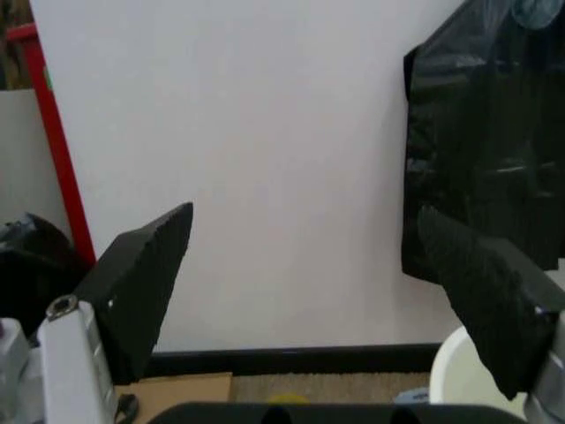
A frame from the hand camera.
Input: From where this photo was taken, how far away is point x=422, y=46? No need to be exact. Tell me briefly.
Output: 42 cm or so.
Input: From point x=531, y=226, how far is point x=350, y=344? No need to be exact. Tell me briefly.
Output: 34 cm or so.
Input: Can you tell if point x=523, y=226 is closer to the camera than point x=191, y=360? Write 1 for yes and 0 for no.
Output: 1
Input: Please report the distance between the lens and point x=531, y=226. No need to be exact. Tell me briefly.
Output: Maybe 46 cm.
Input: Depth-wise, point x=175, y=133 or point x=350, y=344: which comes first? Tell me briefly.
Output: point x=175, y=133
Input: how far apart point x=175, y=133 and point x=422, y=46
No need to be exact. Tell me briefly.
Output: Straight line: 41 cm.
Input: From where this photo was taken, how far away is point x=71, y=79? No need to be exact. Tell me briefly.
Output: 48 cm or so.
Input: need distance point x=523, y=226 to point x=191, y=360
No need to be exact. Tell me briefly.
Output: Approximately 63 cm.
